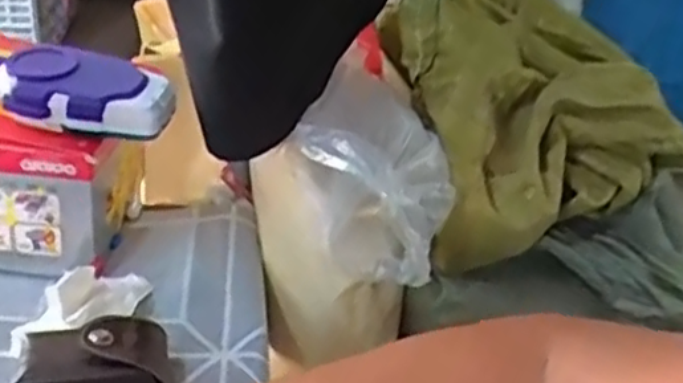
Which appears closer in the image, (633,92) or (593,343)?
(593,343)

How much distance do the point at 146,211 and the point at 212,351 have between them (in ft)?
0.489

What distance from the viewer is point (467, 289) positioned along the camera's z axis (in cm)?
59.1

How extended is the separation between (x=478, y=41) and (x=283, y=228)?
0.589 feet

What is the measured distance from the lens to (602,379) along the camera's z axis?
1.028 feet

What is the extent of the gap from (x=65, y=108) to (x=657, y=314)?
0.406 meters

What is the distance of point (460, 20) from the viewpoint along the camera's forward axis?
0.539 metres

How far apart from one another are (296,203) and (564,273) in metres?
0.198

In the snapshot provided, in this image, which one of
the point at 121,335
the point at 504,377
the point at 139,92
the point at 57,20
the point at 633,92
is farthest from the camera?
the point at 57,20

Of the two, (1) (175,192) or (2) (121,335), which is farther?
(1) (175,192)

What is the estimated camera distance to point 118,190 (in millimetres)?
574

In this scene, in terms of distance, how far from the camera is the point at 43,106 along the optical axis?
486 mm

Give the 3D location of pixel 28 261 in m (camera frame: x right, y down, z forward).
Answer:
(-0.202, 0.045, 0.541)

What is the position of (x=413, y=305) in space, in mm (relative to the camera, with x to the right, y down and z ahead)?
(51, 81, 593)

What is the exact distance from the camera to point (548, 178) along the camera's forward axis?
21.85 inches

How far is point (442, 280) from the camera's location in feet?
1.923

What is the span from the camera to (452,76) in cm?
53.4

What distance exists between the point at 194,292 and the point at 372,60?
0.672ft

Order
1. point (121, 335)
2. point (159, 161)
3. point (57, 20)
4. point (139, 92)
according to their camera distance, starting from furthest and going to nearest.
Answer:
point (57, 20) > point (159, 161) > point (139, 92) > point (121, 335)

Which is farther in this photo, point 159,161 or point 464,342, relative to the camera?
point 159,161

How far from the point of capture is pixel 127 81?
0.505 meters

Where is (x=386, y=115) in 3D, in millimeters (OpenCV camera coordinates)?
(28, -47, 514)

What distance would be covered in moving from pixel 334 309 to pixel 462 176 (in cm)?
12.4
